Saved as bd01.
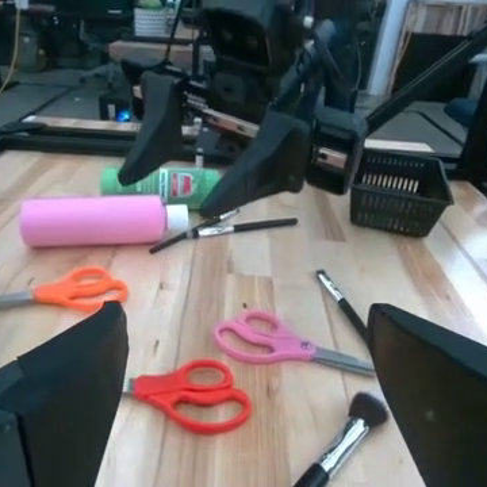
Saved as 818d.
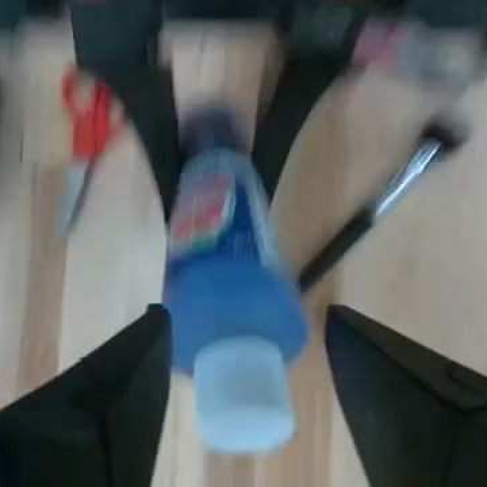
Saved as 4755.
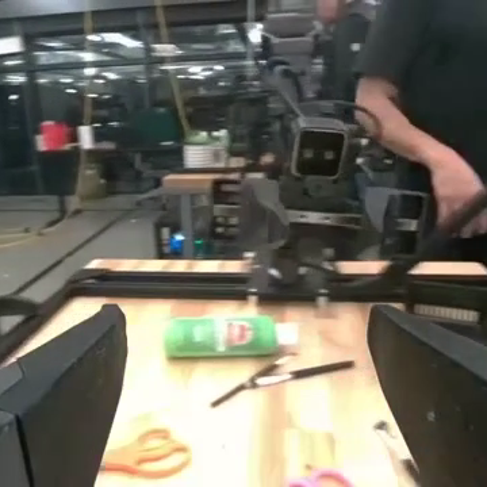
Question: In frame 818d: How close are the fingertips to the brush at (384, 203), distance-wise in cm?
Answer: 17.0 centimetres

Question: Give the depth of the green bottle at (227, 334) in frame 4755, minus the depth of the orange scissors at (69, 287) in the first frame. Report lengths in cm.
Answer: 14.7 centimetres

